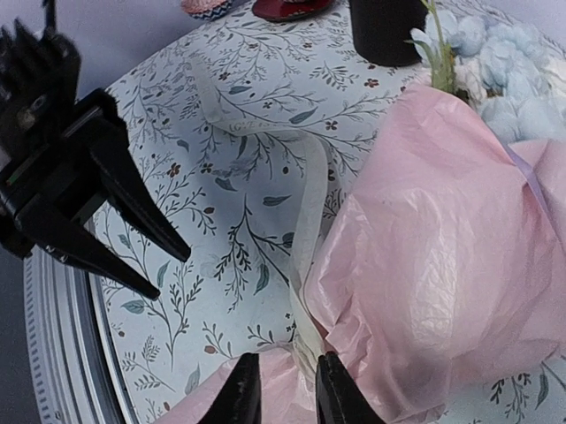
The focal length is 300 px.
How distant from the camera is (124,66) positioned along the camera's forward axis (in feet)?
1.812

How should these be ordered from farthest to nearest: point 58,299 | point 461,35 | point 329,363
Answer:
point 58,299 > point 461,35 > point 329,363

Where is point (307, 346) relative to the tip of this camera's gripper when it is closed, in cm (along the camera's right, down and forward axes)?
(1.2, 2.6, 6.6)

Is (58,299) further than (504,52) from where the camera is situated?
Yes

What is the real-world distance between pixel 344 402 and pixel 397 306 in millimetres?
72

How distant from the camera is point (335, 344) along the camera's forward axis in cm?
15.2

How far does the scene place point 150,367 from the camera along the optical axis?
0.752ft

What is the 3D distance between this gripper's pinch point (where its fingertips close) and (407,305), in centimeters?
5.9

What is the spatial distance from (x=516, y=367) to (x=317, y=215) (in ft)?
0.625

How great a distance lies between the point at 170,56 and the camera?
0.485 metres

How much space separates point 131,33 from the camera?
50.7 centimetres

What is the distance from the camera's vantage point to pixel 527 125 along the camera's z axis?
12.1cm

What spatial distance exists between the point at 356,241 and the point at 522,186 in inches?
3.37

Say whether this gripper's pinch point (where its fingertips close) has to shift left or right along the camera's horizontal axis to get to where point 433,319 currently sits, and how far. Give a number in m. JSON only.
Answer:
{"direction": "right", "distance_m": 0.060}

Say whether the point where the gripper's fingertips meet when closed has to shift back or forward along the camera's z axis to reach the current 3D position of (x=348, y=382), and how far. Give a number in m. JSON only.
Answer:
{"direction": "back", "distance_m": 0.023}

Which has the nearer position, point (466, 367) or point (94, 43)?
point (466, 367)

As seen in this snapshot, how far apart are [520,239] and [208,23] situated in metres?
0.619

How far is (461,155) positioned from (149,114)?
1.367 ft

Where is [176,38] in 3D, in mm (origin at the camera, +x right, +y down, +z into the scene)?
(-240, -382, 566)

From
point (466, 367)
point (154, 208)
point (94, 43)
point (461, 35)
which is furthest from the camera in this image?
point (94, 43)

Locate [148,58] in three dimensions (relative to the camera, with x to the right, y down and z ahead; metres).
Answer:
(-0.275, -0.305, 0.512)

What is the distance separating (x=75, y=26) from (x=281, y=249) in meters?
0.607

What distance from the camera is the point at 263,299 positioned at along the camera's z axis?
9.27 inches

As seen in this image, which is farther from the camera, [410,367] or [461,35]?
[461,35]

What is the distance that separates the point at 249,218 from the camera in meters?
0.274

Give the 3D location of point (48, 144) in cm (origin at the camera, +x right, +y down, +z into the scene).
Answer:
(-11.6, -3.2, 11.4)

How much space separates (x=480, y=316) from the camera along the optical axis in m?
0.101
